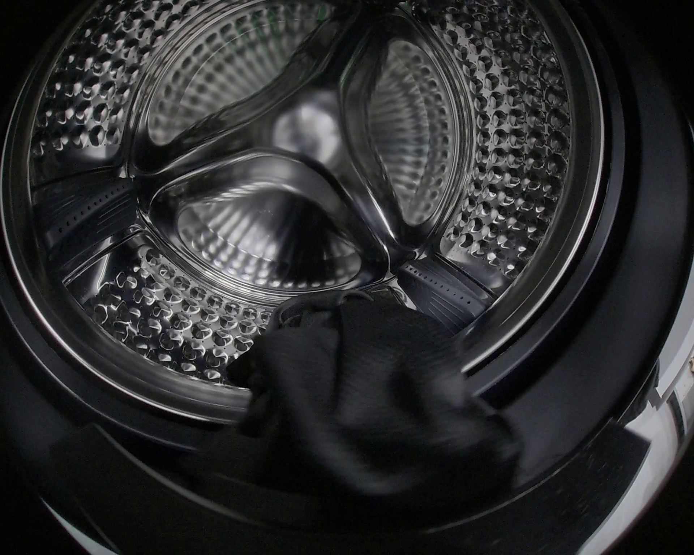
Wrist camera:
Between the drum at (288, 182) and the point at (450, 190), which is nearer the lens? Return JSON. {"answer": "drum at (288, 182)"}
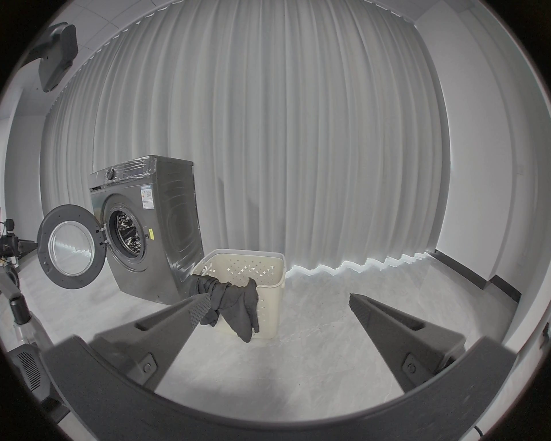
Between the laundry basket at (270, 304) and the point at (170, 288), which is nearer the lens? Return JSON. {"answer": "laundry basket at (270, 304)"}
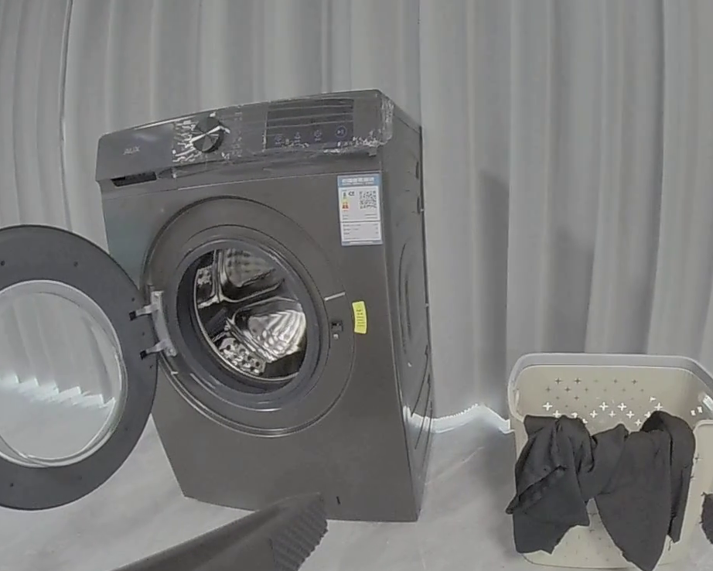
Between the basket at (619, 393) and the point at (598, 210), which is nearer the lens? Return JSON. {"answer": "basket at (619, 393)"}
